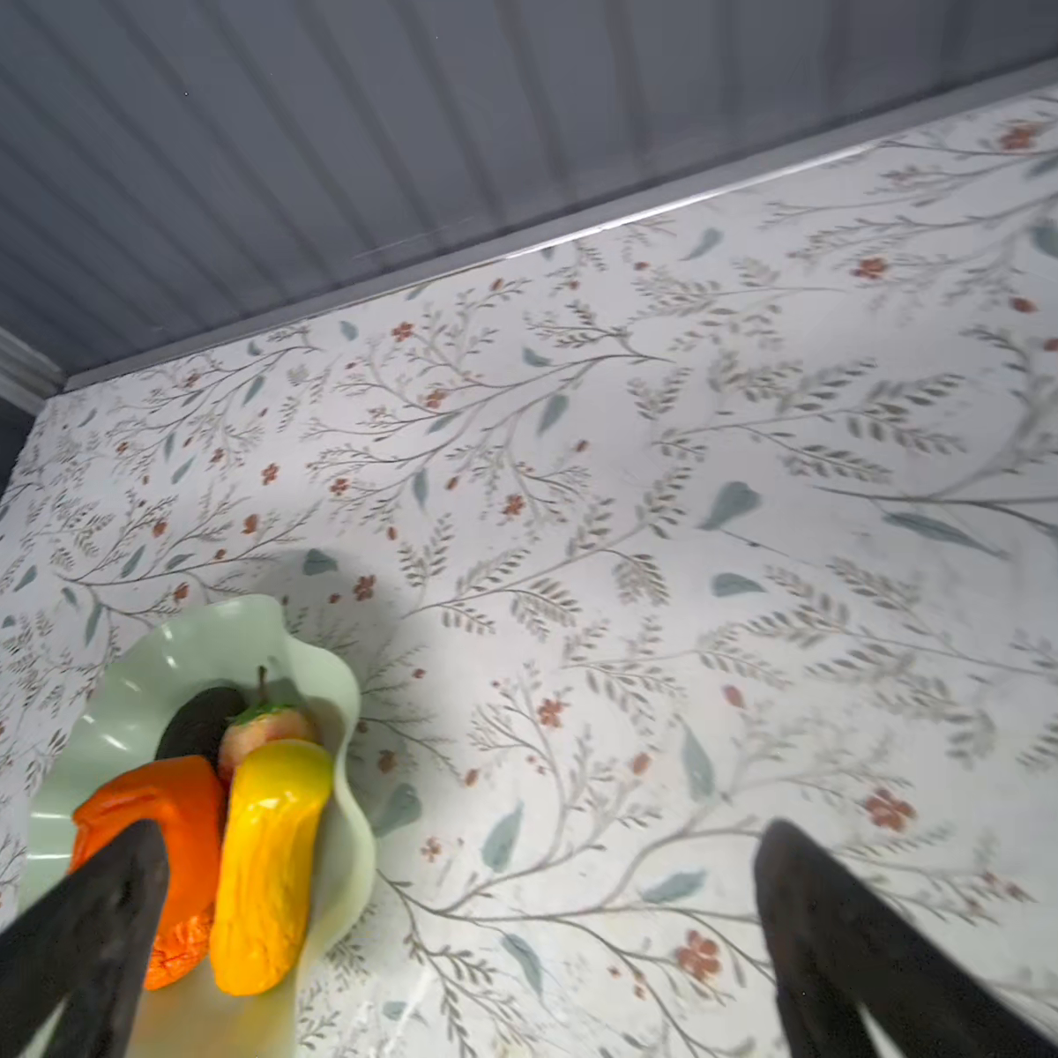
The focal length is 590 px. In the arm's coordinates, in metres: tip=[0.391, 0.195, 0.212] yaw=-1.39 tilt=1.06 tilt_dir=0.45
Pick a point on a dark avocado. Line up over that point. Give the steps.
Dark avocado: at (200, 718)
Where the gripper would land: (661, 871)
Error right in the image ~ -0.233 m
Error up in the image ~ 0.074 m
Image right, in the arm's axes = (cos(yaw), sin(yaw)) = (cos(-1.39), sin(-1.39)) = (0.180, -0.984)
Image up, in the arm's axes = (-sin(yaw), cos(yaw)) = (0.984, 0.180)
Move = error right * image right + error up * image up = -0.233 * (0.180, -0.984) + 0.074 * (0.984, 0.180) = (0.031, 0.243) m
Goal = tip + move = (0.391, 0.195) + (0.031, 0.243) = (0.422, 0.438) m
Distance to move = sqrt(0.031**2 + 0.243**2) = 0.245 m
Lined up already (within 0.02 m)? 0.245 >= 0.02, so no
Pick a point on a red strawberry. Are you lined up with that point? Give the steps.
Red strawberry: at (269, 723)
Where the gripper would land: (661, 871)
Error right in the image ~ -0.182 m
Error up in the image ~ 0.067 m
Image right, in the arm's axes = (cos(yaw), sin(yaw)) = (cos(-1.39), sin(-1.39)) = (0.180, -0.984)
Image up, in the arm's axes = (-sin(yaw), cos(yaw)) = (0.984, 0.180)
Move = error right * image right + error up * image up = -0.182 * (0.180, -0.984) + 0.067 * (0.984, 0.180) = (0.033, 0.191) m
Goal = tip + move = (0.391, 0.195) + (0.033, 0.191) = (0.424, 0.386) m
Distance to move = sqrt(0.033**2 + 0.191**2) = 0.194 m
Lined up (within 0.02 m)? 0.194 >= 0.02, so no
